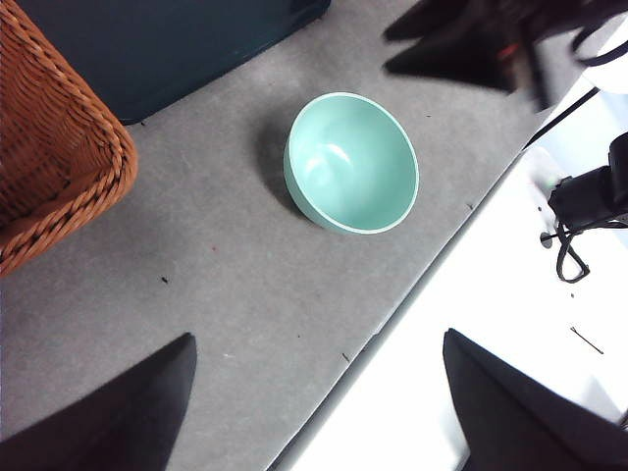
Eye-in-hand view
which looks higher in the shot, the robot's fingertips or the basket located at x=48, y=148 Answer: the basket located at x=48, y=148
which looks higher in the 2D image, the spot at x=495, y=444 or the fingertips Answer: the fingertips
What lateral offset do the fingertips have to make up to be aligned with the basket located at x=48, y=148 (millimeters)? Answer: left 184
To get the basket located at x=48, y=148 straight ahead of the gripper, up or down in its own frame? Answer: up
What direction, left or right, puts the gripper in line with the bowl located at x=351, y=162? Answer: right
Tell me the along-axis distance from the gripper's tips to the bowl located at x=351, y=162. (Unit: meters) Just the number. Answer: 0.308
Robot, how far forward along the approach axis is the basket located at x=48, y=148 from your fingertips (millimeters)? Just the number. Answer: 198
